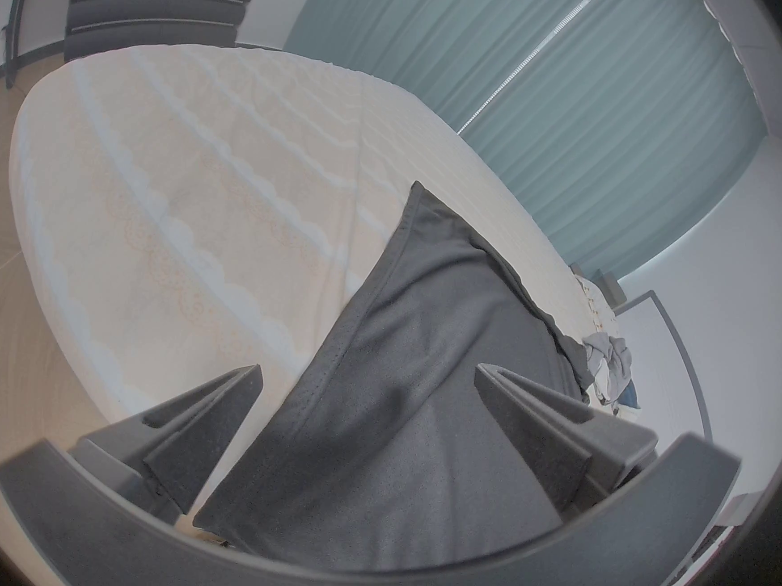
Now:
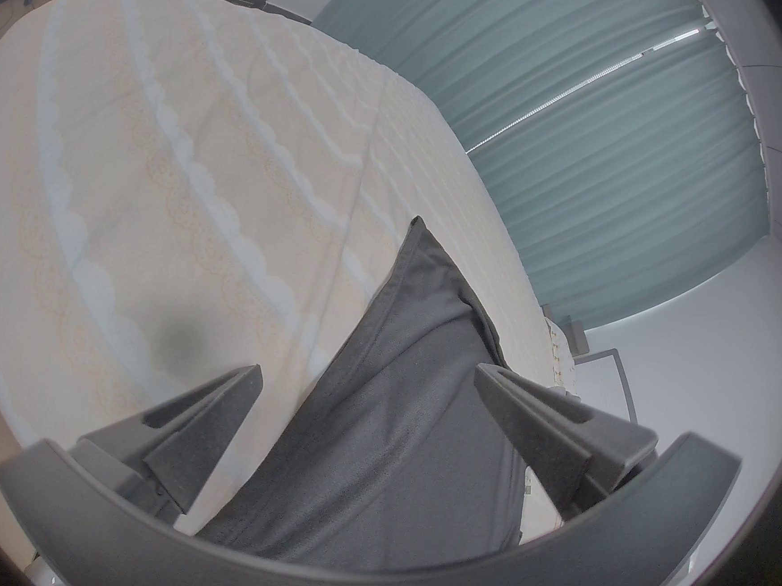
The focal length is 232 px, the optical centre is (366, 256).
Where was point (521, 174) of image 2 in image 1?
[515, 140]
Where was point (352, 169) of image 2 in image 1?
[350, 151]
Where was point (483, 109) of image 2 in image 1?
[462, 88]
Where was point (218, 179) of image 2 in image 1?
[253, 165]
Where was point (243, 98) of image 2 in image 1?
[254, 114]
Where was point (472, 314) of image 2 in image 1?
[488, 258]
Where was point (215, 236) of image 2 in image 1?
[260, 199]
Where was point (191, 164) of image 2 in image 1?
[232, 158]
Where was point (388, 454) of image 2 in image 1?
[430, 362]
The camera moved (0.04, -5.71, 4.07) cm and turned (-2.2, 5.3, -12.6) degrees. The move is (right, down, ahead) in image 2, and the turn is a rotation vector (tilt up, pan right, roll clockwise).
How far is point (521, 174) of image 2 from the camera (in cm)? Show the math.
Same point in image 1: (515, 140)
Lens distortion: too large to triangulate
Depth by eye: about 126.6 cm
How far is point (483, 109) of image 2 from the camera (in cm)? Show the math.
Same point in image 1: (462, 88)
Lens distortion: too large to triangulate
Depth by eye: about 120.4 cm
